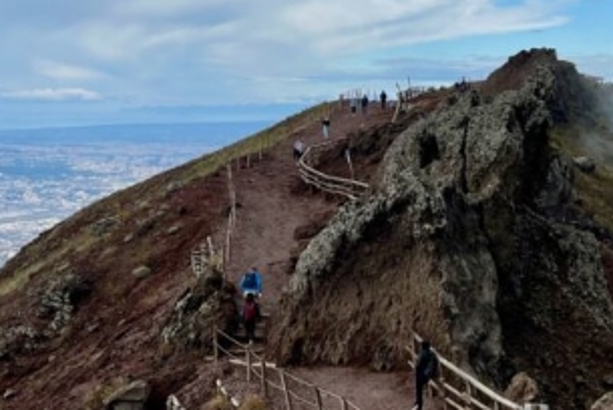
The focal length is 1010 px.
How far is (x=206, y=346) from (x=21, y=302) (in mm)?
12347

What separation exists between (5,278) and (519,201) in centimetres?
2759

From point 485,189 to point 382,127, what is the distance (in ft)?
76.0

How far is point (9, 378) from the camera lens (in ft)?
108

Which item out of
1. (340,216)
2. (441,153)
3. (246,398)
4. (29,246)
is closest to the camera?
(246,398)

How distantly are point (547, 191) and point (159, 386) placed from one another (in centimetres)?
1906

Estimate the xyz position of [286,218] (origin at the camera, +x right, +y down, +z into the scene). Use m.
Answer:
(-0.81, 0.55, 42.90)

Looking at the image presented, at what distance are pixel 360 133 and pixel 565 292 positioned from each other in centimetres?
2543

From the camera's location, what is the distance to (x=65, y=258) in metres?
43.6

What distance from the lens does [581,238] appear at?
32.9 meters

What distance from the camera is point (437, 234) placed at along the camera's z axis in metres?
24.6

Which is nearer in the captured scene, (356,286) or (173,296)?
(356,286)

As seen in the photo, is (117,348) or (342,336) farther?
(117,348)

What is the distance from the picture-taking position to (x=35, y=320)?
35.8 metres

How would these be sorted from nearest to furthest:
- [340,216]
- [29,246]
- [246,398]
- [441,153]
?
[246,398], [340,216], [441,153], [29,246]

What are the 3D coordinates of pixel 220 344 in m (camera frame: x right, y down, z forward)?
(-2.37, 3.88, 28.44)

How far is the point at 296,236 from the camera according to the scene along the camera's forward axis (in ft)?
129

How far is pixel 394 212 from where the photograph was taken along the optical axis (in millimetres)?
25676

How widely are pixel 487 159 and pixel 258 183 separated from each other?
21.0m

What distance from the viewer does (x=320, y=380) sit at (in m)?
24.3

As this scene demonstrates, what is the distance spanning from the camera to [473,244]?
26473 mm

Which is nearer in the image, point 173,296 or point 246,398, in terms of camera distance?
point 246,398

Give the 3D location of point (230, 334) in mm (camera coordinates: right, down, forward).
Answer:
(-2094, 3613, 28503)
